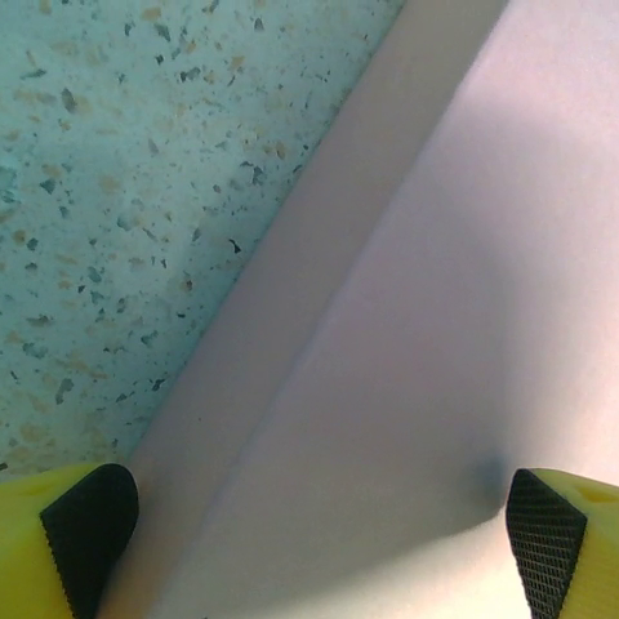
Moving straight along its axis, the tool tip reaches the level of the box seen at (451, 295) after 0.01 metres.
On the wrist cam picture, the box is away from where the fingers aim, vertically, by 0.04 metres up.
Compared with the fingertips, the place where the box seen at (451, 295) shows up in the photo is higher.
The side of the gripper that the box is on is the right.
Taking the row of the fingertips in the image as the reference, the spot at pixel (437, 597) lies below it.
